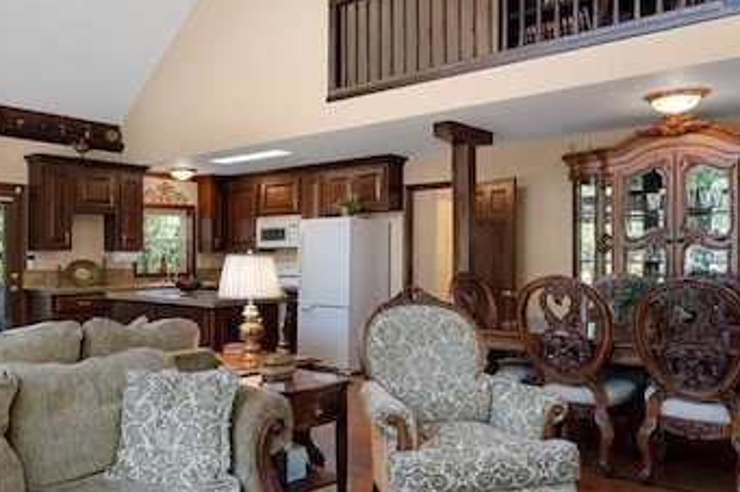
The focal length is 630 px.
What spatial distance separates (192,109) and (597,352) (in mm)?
4462

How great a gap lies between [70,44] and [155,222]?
238 cm

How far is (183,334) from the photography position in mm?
2768

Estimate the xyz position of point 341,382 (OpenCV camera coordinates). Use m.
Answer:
(-0.14, 0.60, 2.76)

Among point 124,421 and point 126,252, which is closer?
point 124,421

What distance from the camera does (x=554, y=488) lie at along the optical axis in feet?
8.57

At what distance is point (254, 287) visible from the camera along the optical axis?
293cm

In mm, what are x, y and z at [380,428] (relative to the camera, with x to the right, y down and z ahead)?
(32, 756, 2604)

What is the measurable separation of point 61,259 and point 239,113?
2.78 metres

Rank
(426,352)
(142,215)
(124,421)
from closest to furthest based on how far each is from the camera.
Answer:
(124,421) → (426,352) → (142,215)

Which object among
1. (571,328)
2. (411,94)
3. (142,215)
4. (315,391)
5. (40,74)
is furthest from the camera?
(142,215)

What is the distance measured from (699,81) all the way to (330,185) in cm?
367

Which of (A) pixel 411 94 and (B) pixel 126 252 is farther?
(B) pixel 126 252

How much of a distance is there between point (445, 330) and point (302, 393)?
89cm

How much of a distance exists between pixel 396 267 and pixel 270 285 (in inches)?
148

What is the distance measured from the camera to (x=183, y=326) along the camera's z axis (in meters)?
2.82

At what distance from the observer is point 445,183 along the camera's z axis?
248 inches

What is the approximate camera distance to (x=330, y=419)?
2.70 metres

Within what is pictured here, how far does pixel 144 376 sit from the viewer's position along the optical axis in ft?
7.54

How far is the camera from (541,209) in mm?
5843

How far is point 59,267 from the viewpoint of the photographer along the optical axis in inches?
261

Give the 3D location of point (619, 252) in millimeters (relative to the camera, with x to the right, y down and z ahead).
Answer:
(1872, 58, 5065)

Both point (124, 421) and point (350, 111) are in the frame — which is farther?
point (350, 111)
